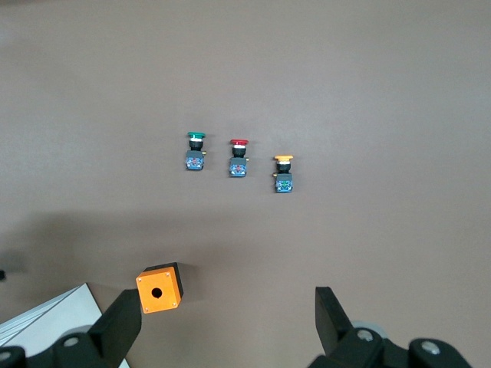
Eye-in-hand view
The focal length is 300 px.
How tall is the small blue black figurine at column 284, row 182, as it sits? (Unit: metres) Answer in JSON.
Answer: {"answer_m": 0.029}
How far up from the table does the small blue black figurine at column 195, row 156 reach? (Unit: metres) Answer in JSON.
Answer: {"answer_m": 0.029}
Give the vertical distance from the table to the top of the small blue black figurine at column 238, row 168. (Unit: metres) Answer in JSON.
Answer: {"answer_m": 0.028}
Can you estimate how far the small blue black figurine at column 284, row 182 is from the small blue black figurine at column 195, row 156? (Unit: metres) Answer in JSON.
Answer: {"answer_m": 0.192}
